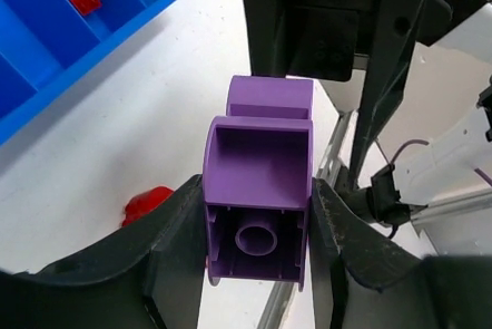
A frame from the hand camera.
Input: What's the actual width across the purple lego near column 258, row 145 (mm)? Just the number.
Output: 33
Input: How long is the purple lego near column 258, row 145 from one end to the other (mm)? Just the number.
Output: 74
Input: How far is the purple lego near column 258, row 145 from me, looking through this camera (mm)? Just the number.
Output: 145
